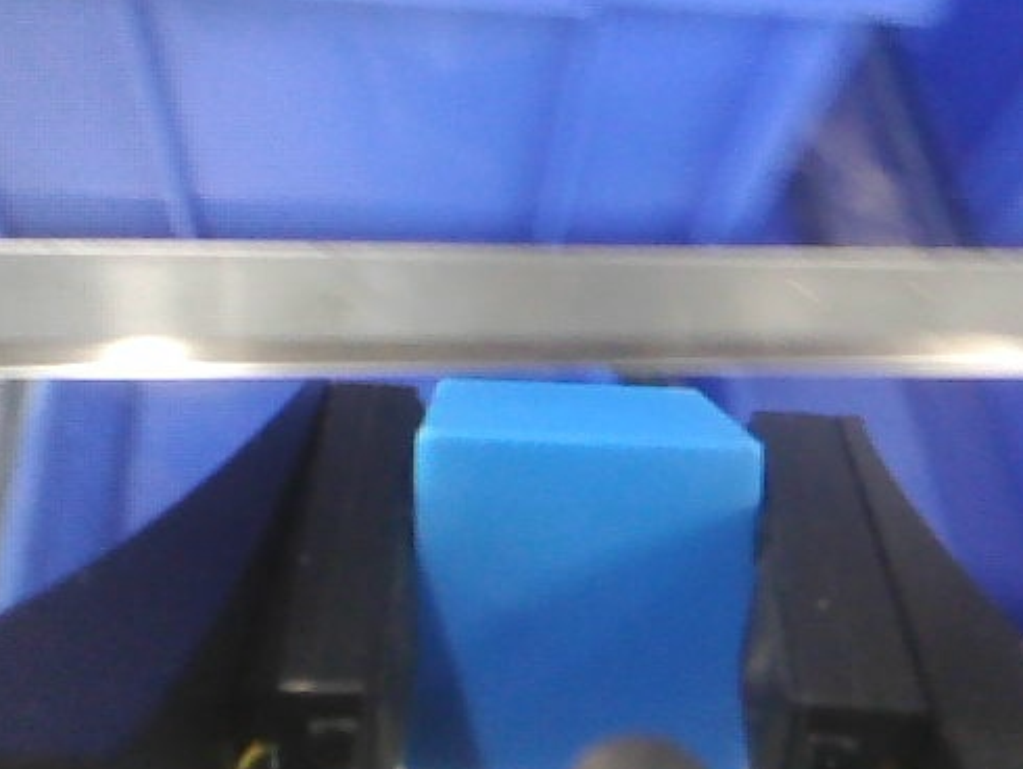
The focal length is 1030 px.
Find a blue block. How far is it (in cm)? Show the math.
Position in the image: (585, 600)
Endpoints: (585, 744), (590, 384)
Size in the image = √((590 - 585)² + (744 - 384)²) = 360 px
Physical size ≈ 3.8 cm
Distance from the camera = focal length × physical size / size in the image = 1030 × 3.8 / 360 = 10.9 cm
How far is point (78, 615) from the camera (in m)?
0.071
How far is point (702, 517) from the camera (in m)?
0.102
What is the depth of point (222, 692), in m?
0.071
